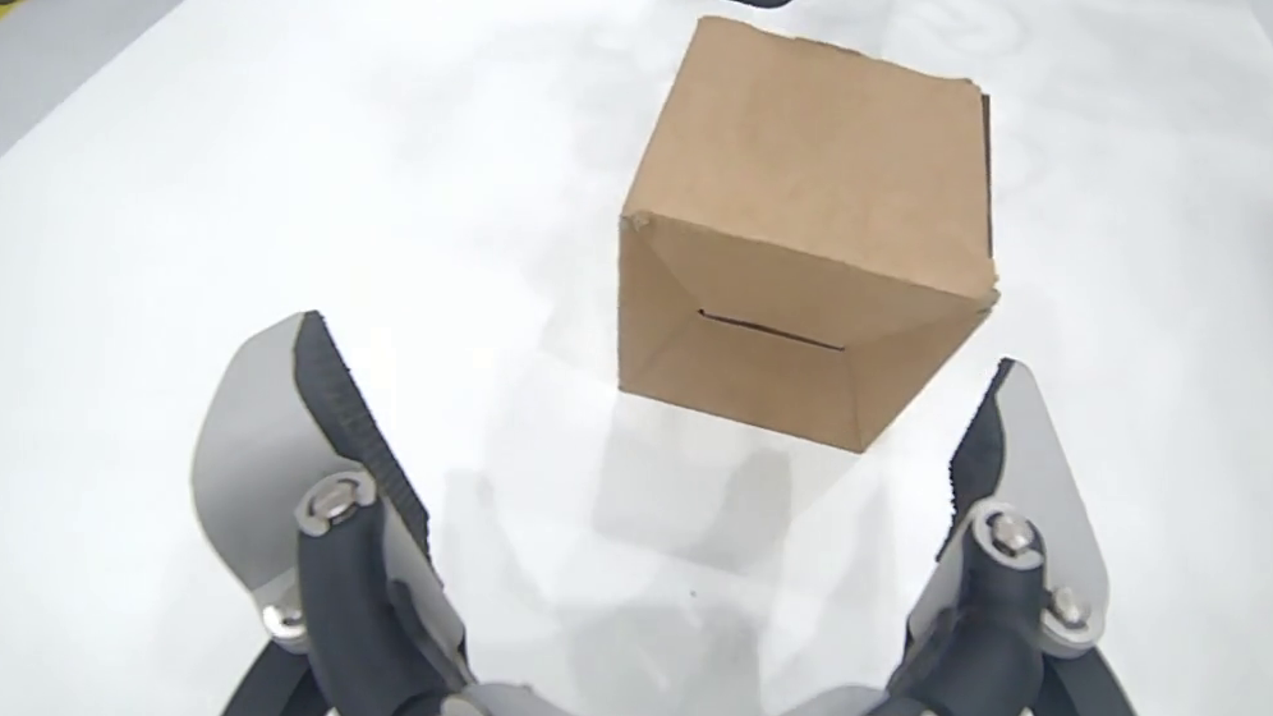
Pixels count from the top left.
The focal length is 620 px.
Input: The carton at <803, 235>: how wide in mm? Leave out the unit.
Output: 80
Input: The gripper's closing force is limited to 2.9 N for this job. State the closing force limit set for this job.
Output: 2.9 N
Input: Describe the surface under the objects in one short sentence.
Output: The surface is white and smooth, with faint shadows and reflections.
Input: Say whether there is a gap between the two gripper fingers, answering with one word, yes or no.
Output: Yes
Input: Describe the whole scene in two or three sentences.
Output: A brown cardboard box sits on a white surface, with a narrow slit visible in the side facing the camera. Two gripper fingers with dark ridged pads and grey outer shells reach in from the bottom of the view, spread open. Small parts of a dark object and something yellow show at the top edge.
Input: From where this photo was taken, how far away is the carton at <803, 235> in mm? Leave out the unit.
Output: 130
